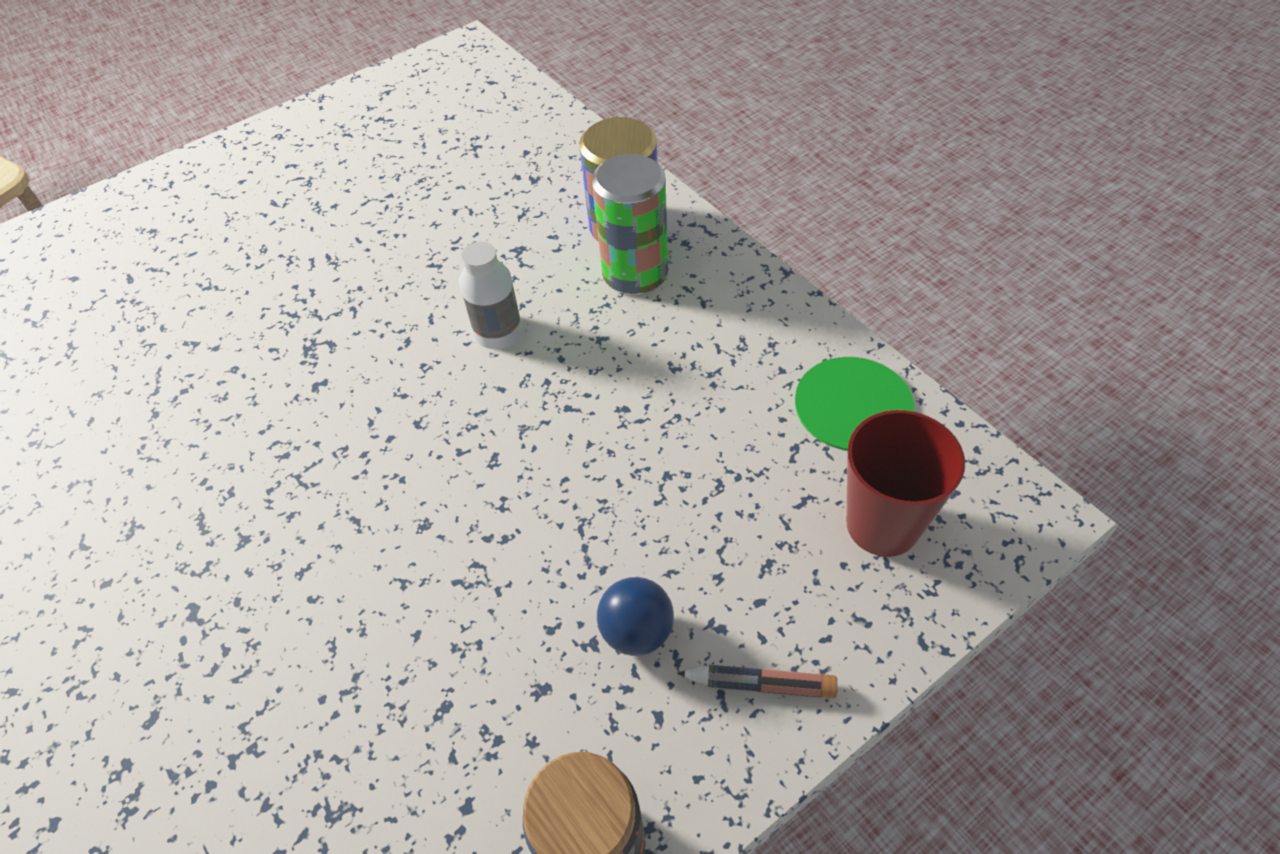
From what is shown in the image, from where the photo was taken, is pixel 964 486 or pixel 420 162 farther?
pixel 420 162

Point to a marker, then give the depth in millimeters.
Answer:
[765, 680], 649 millimeters

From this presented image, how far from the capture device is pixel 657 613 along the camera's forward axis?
646 millimetres

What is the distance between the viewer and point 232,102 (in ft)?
8.482

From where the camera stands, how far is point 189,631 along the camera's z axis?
0.708 meters

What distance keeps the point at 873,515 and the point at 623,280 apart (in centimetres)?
35.0

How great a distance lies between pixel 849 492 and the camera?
683 millimetres

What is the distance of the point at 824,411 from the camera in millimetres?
800

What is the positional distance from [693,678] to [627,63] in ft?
7.552

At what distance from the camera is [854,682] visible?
2.168ft

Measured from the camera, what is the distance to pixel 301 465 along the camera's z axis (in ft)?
2.611

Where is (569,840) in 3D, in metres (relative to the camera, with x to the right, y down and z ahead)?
(-0.039, 0.231, 0.513)

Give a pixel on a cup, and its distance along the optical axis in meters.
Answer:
[901,472], 0.723 meters

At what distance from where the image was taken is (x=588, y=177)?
878 millimetres

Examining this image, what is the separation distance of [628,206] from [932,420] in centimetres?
32.2

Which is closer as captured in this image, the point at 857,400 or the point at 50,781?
the point at 50,781

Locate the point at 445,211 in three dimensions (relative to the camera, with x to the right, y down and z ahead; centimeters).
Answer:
(-20.9, -23.1, 98.4)

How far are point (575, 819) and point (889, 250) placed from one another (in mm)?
1825

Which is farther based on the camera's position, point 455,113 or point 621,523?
point 455,113
